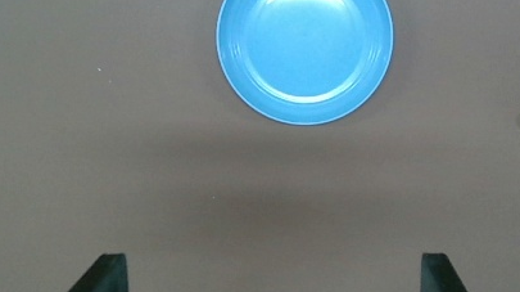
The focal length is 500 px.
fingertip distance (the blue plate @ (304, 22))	43 cm
